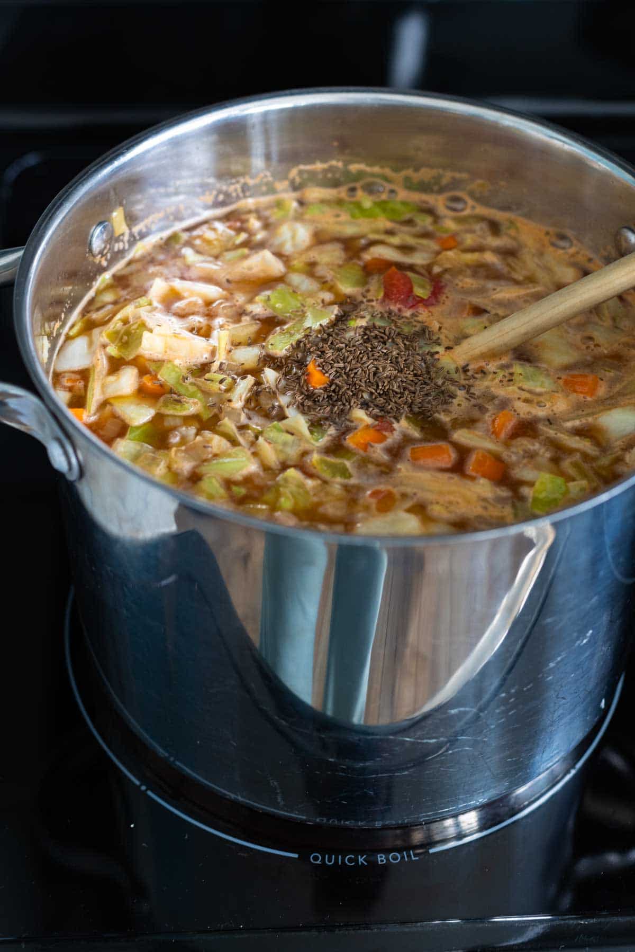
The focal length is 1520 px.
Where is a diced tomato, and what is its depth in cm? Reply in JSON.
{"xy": [407, 290], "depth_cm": 59.8}
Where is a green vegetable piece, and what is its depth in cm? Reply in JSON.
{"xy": [183, 385], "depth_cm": 55.1}
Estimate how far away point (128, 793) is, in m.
0.501
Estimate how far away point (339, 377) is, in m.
0.547
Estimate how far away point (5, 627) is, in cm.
54.3
